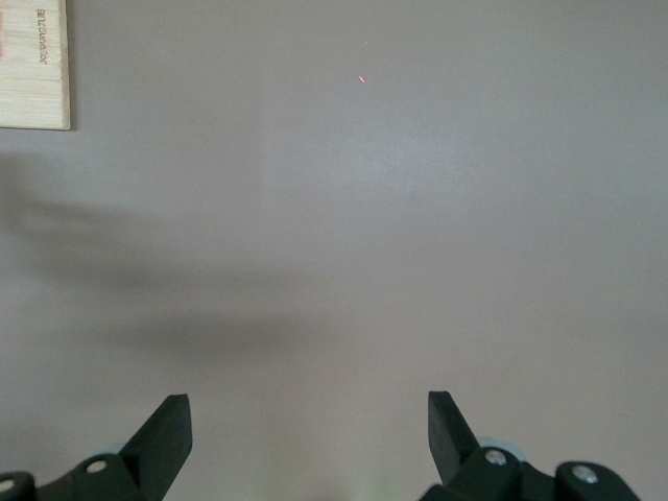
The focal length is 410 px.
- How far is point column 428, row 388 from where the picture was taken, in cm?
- 64.1 cm
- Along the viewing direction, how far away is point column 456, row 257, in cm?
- 61.7 cm
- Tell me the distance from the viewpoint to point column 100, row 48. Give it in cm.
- 56.2 cm
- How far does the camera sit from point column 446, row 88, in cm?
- 58.5 cm
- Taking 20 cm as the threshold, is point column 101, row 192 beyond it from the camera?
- Yes
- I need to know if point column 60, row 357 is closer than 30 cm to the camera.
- No
